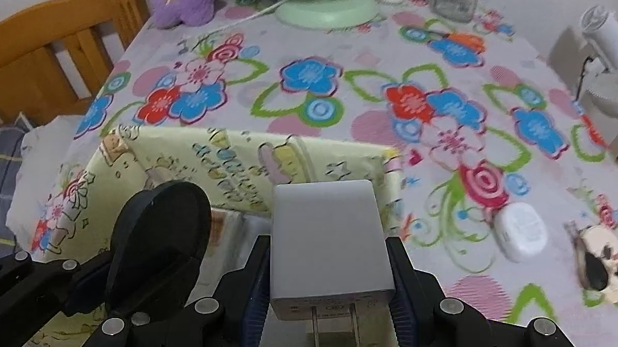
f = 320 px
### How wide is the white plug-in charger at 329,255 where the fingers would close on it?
About 3.8 cm

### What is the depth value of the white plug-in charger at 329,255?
About 9.9 cm

